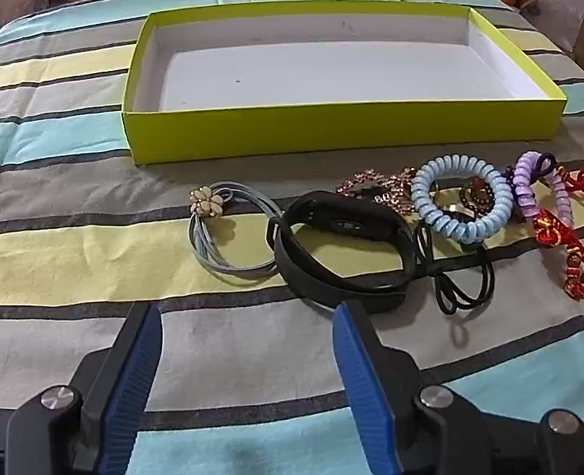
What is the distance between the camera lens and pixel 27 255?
19.0cm

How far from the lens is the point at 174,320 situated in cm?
17.8

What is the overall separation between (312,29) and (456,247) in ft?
0.734

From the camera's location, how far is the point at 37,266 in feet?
0.614

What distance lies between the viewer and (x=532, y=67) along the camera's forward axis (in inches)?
10.87

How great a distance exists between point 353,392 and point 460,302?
109mm

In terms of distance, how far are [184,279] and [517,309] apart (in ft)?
0.501

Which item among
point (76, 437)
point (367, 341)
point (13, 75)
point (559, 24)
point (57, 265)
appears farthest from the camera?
point (559, 24)

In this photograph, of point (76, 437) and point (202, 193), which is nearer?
point (76, 437)

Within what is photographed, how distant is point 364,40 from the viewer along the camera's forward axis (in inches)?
13.37

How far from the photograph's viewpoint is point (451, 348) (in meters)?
0.174

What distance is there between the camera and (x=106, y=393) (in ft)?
0.256

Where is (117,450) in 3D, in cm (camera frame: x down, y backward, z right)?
(4.2, -7.4, -3.2)

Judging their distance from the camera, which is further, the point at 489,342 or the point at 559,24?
the point at 559,24

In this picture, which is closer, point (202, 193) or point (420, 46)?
point (202, 193)

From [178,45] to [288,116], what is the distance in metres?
0.161

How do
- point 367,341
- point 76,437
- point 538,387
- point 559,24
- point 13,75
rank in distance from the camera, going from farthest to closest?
point 559,24
point 13,75
point 538,387
point 367,341
point 76,437

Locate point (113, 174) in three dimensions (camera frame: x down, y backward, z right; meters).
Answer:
(-0.034, -0.229, -0.098)

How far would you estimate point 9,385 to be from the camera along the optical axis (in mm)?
149

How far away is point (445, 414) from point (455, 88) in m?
0.283

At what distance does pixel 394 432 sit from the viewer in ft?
0.244

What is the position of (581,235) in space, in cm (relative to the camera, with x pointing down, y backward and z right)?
(0.3, -21.7, 16.7)

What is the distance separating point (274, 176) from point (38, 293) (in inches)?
5.26
